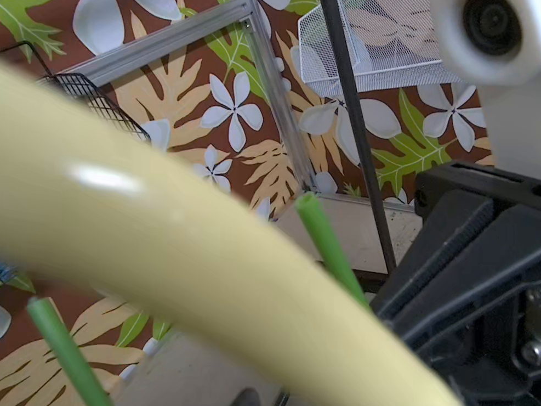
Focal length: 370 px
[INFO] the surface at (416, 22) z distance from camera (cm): 53.0
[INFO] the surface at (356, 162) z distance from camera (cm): 80.0
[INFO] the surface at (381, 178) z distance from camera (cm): 77.9
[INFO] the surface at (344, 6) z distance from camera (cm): 60.1
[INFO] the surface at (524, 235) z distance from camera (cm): 9.5
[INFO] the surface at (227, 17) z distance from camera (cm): 69.9
